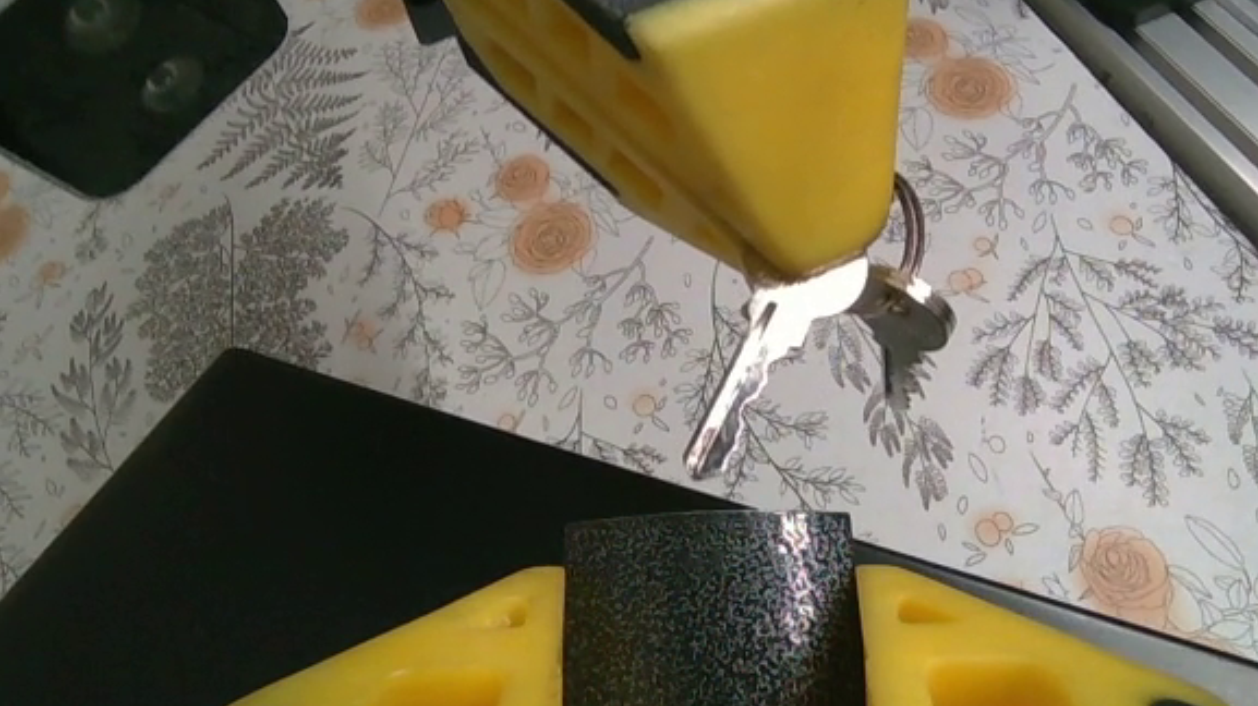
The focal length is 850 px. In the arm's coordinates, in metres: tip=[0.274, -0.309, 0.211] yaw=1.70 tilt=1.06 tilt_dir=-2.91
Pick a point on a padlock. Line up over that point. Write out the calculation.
Padlock: pixel (711, 639)
Spot straight below the gripper: (712, 614)
Gap right in the picture ≈ 0.001 m
Gap up in the picture ≈ -0.005 m
Picture right, in the arm's axes = (cos(yaw), sin(yaw)) = (cos(1.70), sin(1.70)) = (-0.129, 0.992)
Picture up, in the arm's axes = (-sin(yaw), cos(yaw)) = (-0.992, -0.129)
Move = gap right * picture right + gap up * picture up = 0.001 * (-0.129, 0.992) + (-0.005) * (-0.992, -0.129) = (0.005, 0.002) m
New position = tip + move = (0.274, -0.309) + (0.005, 0.002) = (0.279, -0.307) m
Distance to move = sqrt(0.005^2 + 0.002^2) = 0.005 m
Lined up to begin with (within 0.02 m)? 0.005 < 0.02, so yes
